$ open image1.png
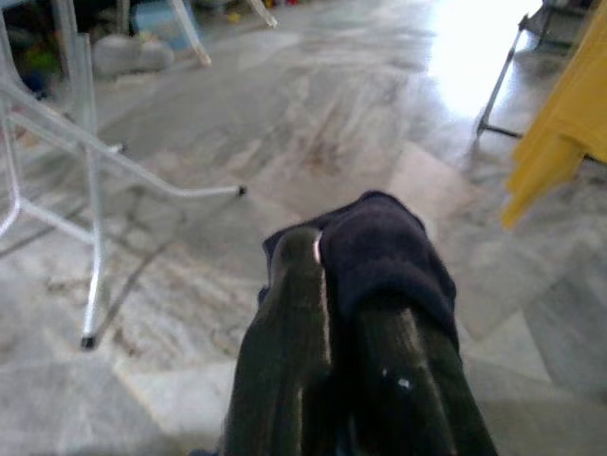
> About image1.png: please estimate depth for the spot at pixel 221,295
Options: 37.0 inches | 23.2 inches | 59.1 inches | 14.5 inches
37.0 inches
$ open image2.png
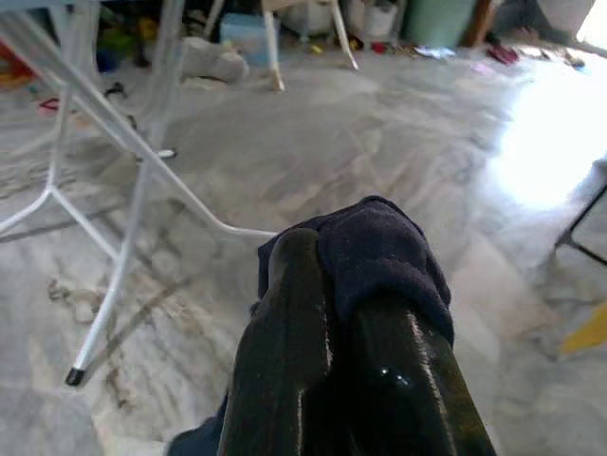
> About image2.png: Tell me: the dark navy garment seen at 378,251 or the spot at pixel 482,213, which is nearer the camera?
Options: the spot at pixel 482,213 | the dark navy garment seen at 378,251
the dark navy garment seen at 378,251
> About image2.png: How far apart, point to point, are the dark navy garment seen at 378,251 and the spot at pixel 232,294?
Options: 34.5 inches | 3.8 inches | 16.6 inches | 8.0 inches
34.5 inches
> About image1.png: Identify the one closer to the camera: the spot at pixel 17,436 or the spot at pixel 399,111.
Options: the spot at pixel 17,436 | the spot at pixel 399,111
the spot at pixel 17,436
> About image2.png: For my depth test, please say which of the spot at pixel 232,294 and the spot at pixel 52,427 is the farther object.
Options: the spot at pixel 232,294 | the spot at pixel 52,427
the spot at pixel 232,294
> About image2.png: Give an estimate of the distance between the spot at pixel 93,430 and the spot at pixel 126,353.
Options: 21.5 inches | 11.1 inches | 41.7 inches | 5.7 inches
5.7 inches
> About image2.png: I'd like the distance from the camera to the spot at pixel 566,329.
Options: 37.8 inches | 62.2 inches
37.8 inches
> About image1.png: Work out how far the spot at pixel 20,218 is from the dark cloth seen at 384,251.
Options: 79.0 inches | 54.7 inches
54.7 inches
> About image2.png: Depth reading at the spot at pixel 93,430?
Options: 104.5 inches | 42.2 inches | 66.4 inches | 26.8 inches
26.8 inches
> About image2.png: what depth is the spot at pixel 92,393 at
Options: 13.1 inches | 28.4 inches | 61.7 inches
28.4 inches
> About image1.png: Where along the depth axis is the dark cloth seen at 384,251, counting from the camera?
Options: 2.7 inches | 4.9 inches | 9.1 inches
2.7 inches
